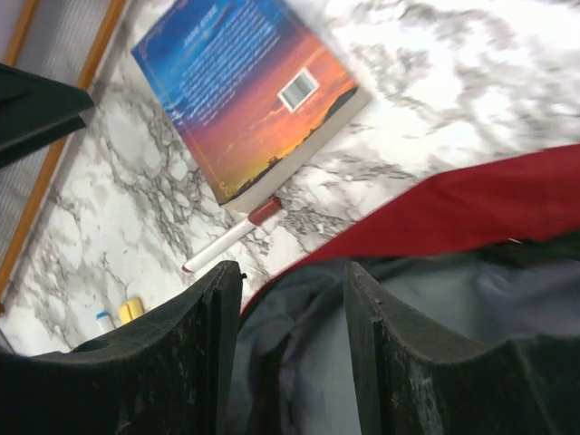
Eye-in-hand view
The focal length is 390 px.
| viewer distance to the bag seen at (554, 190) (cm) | 23 |
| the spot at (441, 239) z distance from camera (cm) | 25 |
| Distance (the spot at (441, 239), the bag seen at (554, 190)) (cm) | 7 |
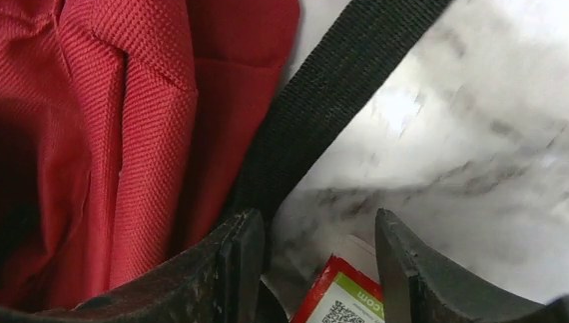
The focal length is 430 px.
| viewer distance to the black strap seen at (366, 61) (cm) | 14 |
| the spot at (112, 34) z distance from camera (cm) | 12 |
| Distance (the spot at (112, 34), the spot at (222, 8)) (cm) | 4 |
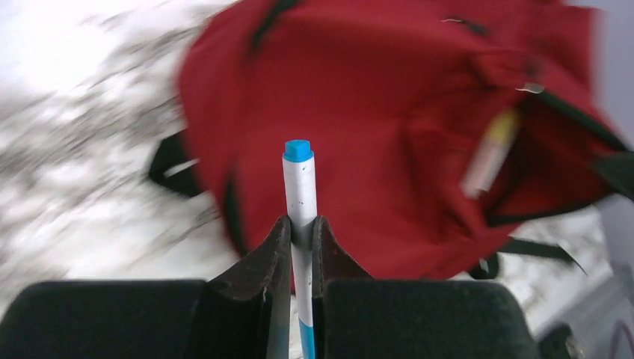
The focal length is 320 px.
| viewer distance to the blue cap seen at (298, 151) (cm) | 13 |
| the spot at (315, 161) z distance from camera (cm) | 27 |
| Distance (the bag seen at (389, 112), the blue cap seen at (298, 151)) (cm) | 19 |
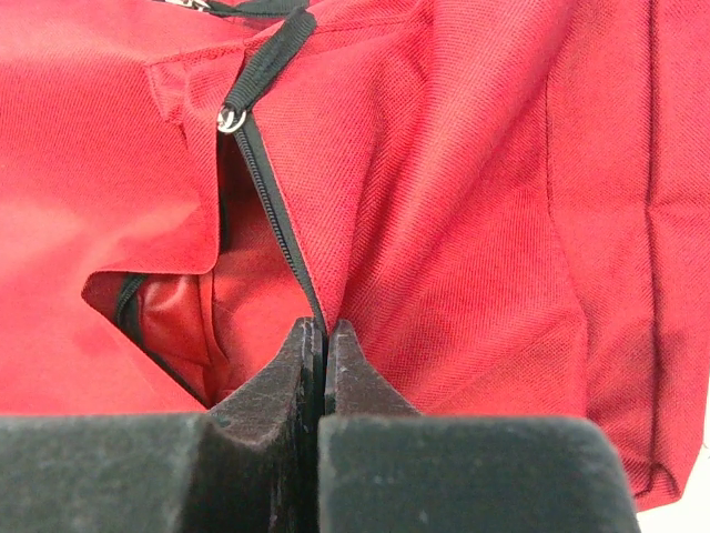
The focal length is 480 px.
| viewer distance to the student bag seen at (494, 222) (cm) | 22 |
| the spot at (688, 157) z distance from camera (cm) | 22 |
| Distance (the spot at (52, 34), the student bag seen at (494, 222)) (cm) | 22 |
